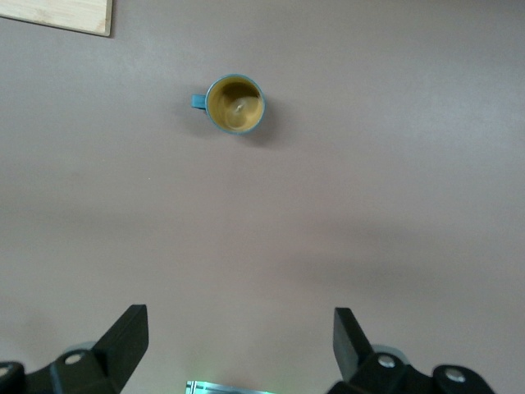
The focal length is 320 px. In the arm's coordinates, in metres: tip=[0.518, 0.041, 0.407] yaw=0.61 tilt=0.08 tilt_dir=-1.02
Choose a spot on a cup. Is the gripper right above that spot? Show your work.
Cup: at (234, 103)
Going straight down, the gripper lands at: (257, 186)
Offset right in the image ≈ -0.036 m
Offset up in the image ≈ 0.144 m
Image right, in the arm's axes = (cos(yaw), sin(yaw)) = (cos(0.61), sin(0.61)) = (0.820, 0.573)
Image up, in the arm's axes = (-sin(yaw), cos(yaw)) = (-0.573, 0.820)
Move = offset right × image right + offset up × image up = -0.036 × (0.820, 0.573) + 0.144 × (-0.573, 0.820) = (-0.112, 0.097) m
Goal = tip + move = (0.518, 0.041) + (-0.112, 0.097) = (0.406, 0.138) m
Distance to move = √((-0.112)² + 0.097²) = 0.148 m
Lined up (within 0.02 m)? 0.148 ≥ 0.02, so no
